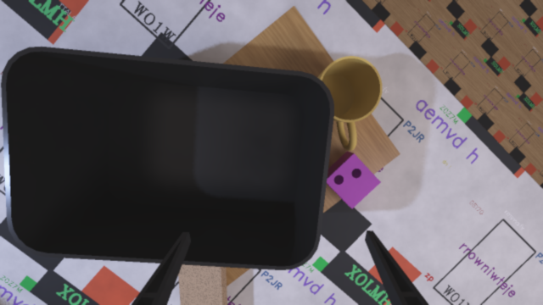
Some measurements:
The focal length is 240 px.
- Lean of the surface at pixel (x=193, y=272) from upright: 61 deg
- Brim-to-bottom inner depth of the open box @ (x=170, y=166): 15 centimeters
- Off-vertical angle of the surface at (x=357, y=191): 90 deg
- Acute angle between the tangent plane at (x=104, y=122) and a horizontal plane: 88 deg
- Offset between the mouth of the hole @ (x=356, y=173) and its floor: 2 centimeters
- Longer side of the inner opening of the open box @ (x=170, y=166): 29 centimeters
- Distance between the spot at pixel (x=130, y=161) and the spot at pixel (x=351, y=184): 34 centimeters
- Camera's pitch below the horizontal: 83 deg
